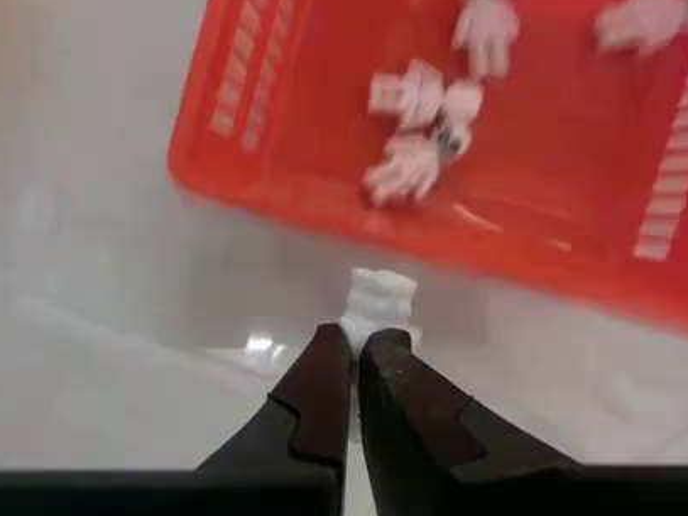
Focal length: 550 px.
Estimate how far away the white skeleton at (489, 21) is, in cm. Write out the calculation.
Real size ≈ 1.9 cm
Edges: (460, 18), (520, 26)
Size in pixels = √((520 − 460)² + (26 − 18)²) = 61 px
Depth = focal length × real size ÷ size in pixels = 550 × 1.9 ÷ 61 = 17.1 cm
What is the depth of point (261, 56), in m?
0.16
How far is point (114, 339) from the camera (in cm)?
19.1
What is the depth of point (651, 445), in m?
0.19
